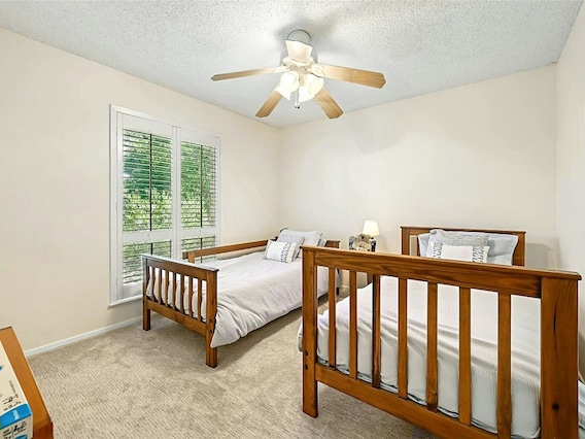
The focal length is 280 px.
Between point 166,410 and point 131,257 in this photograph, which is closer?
point 166,410

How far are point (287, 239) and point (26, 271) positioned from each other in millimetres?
2605

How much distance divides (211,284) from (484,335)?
1.72 metres

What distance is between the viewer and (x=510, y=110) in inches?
111

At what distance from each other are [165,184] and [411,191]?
9.49 feet

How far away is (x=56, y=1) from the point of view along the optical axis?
6.13ft

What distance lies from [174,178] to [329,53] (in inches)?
82.3

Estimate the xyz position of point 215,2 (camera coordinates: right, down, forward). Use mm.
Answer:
(-500, -1419, 1827)

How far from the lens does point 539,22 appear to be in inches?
78.5

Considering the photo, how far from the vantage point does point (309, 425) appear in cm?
154

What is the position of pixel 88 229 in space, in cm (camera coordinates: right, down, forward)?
(-188, 9, 260)

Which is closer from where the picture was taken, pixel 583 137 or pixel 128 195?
pixel 583 137

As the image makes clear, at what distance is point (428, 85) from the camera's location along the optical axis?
302cm

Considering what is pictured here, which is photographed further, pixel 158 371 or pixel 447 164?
pixel 447 164

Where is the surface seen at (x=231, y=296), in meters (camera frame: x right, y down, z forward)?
(-0.51, 0.64, 2.35)

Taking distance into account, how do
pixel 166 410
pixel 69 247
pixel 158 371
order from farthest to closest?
1. pixel 69 247
2. pixel 158 371
3. pixel 166 410

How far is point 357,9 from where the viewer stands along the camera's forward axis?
1.86 m

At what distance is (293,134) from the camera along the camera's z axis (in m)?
4.49

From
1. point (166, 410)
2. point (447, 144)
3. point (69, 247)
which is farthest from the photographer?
point (447, 144)

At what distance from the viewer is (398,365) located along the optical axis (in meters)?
1.28

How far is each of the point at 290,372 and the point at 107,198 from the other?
2311mm

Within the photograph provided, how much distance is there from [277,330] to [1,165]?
2618mm

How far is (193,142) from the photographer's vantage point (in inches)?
134
